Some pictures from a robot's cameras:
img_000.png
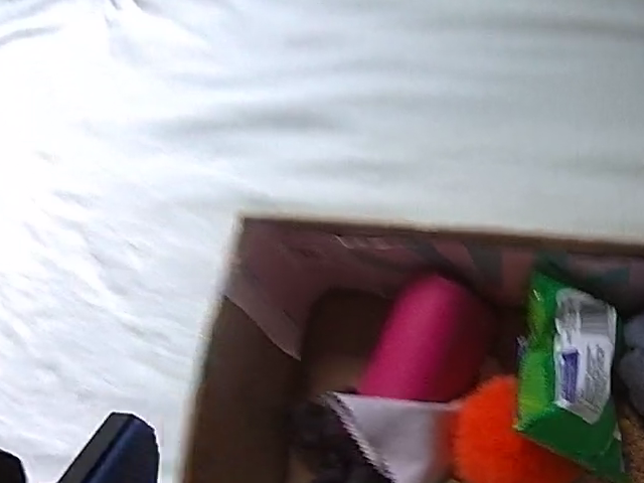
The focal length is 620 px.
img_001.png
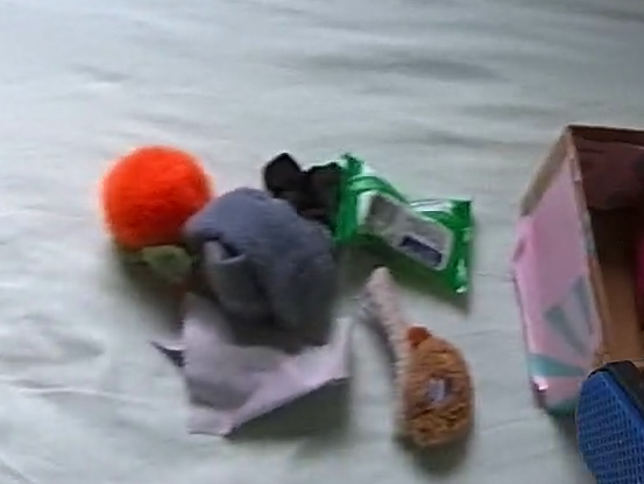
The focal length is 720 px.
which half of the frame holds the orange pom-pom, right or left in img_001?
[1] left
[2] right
[1] left
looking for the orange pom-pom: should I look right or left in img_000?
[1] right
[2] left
[1] right
